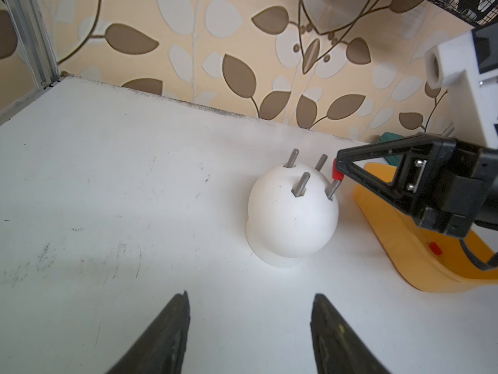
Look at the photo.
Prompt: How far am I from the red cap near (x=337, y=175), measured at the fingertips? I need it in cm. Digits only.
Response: 17.9

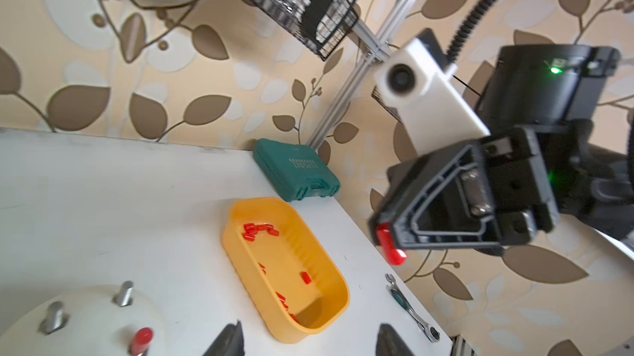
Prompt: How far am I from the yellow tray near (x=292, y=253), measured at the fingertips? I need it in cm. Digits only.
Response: 42.9

